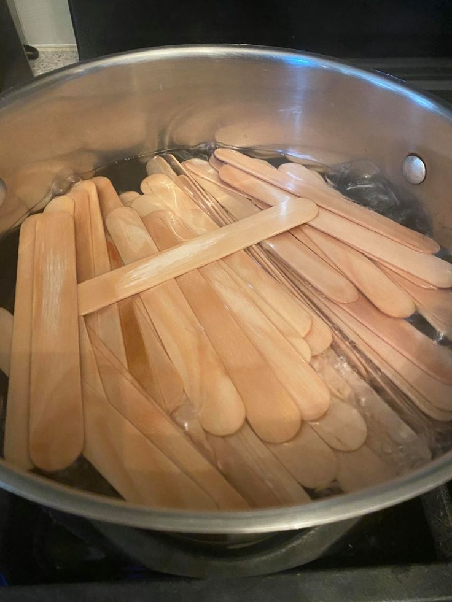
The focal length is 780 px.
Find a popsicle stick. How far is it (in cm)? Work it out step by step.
Pixel: (55, 348)
Edge pixels: (53, 470), (55, 214)
Size in the image = √((55 − 53)² + (470 − 214)²) = 256 px
Physical size ≈ 10.6 cm
Depth = focal length × physical size ÷ size in the image = 780 × 10.6 ÷ 256 = 32.3 cm
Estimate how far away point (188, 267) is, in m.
0.357
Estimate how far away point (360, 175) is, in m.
0.417
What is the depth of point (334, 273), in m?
0.365
